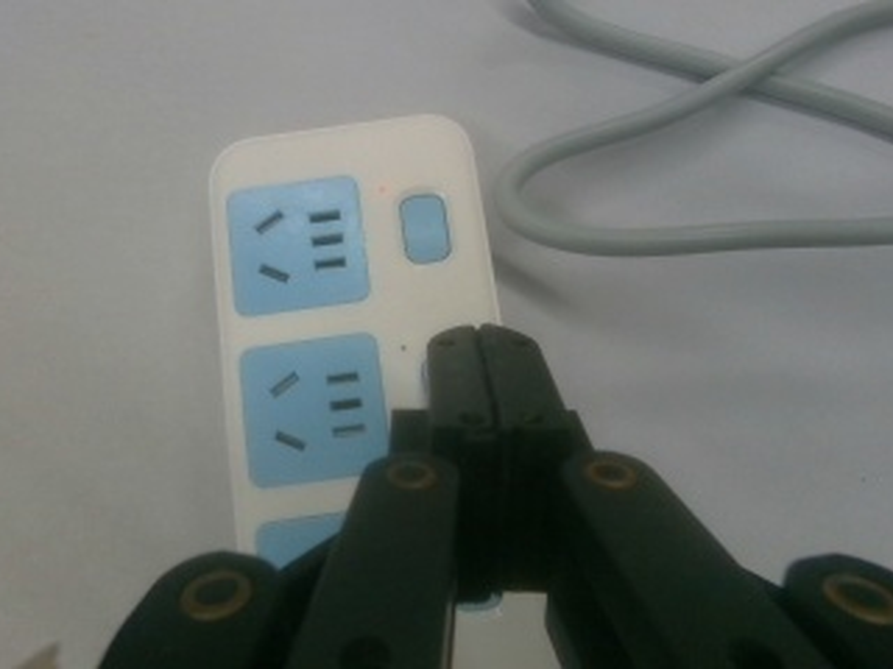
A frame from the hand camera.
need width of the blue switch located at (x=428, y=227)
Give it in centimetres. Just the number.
1.2
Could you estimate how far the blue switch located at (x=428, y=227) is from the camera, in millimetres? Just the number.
155
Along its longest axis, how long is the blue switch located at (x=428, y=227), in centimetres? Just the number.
1.8
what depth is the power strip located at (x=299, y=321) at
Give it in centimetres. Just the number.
15.0
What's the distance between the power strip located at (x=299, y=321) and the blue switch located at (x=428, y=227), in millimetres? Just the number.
40
